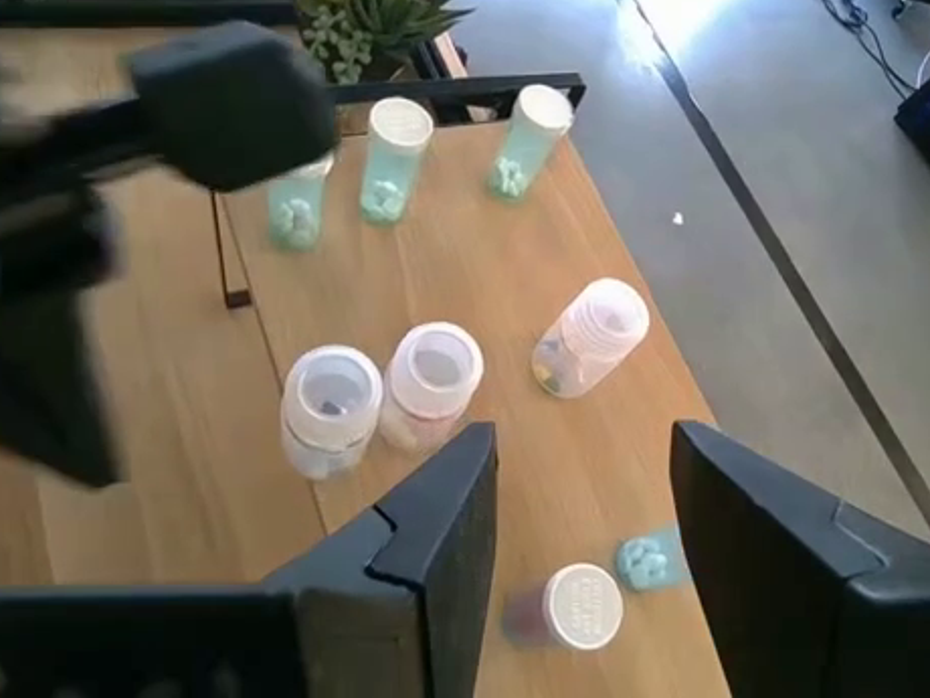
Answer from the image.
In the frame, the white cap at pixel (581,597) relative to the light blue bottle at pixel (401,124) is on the right.
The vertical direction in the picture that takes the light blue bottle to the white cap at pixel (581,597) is down.
